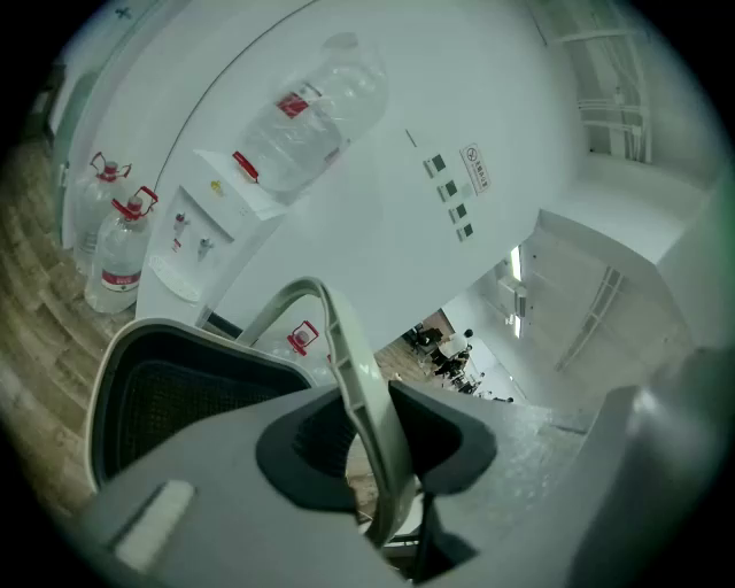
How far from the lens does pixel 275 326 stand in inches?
36.05

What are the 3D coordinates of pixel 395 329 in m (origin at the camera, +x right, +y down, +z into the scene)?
(0.171, 0.227, 1.136)

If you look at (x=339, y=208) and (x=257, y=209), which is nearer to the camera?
(x=257, y=209)

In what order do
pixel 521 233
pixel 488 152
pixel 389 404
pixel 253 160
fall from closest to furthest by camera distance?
1. pixel 389 404
2. pixel 253 160
3. pixel 488 152
4. pixel 521 233

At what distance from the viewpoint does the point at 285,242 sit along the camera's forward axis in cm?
68.2

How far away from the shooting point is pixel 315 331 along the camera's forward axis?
81.6 cm

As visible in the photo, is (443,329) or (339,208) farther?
(443,329)

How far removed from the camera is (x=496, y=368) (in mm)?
4416

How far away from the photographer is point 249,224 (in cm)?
36.5

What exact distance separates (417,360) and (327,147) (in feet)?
15.919

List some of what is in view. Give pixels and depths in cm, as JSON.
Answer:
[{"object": "handle", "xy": [356, 401], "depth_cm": 8.4}]

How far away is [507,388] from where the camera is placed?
13.514ft

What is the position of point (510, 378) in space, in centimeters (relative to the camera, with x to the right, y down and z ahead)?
(431.7, 256.5, 416.4)

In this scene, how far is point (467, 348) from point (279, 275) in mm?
4856

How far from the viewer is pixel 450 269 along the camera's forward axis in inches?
37.50

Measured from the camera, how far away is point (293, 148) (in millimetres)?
336

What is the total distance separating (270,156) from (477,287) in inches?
198.60

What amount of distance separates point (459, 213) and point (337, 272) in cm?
68.3
